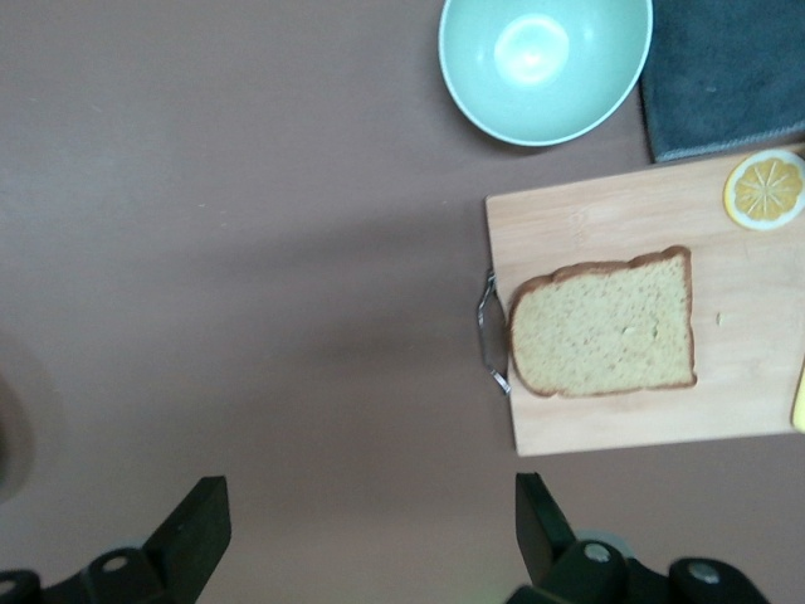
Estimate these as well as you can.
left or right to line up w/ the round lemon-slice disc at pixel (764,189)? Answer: Right
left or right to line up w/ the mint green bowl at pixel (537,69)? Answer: Right
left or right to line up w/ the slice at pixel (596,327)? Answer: Right
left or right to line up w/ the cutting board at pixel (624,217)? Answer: Right
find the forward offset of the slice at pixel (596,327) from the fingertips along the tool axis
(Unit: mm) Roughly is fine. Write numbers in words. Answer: Two hundred thirty-one millimetres
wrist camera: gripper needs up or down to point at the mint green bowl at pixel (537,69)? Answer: Up
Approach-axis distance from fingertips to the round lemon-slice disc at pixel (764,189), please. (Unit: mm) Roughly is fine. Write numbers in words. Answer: Two hundred six millimetres
